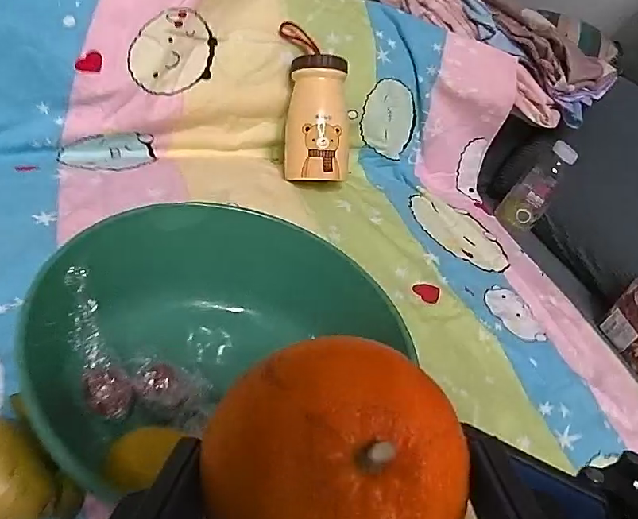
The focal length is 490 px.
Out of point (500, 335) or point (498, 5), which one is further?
point (498, 5)

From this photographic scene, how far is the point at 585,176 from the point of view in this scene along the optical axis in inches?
26.61

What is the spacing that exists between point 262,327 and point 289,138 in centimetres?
25.5

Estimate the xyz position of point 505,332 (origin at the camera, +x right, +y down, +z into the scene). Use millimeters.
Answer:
(189, 71, 464)

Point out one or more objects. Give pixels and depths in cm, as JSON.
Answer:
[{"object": "green bowl", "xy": [216, 241], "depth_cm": 31.4}, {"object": "yellow fruit", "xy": [141, 454], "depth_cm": 19.7}, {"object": "cream bear bottle", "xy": [317, 120], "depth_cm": 49.8}, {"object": "big orange", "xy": [343, 406], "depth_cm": 9.2}]

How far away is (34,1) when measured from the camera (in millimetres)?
375

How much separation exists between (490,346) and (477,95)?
38.9 cm

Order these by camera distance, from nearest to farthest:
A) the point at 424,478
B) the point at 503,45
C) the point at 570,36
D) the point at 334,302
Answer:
the point at 424,478 → the point at 334,302 → the point at 503,45 → the point at 570,36

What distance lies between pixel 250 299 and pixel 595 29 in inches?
41.40

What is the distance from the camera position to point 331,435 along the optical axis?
8.8 centimetres

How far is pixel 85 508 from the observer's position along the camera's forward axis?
205mm

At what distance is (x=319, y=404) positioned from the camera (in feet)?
0.304

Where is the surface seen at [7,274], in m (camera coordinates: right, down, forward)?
(-0.225, 0.004, 0.300)

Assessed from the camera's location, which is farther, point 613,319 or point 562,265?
point 562,265

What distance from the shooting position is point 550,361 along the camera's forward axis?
0.461 metres

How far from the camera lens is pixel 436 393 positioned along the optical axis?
10.4 cm

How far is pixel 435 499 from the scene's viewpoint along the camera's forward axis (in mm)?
87

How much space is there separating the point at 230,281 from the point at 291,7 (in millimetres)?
371
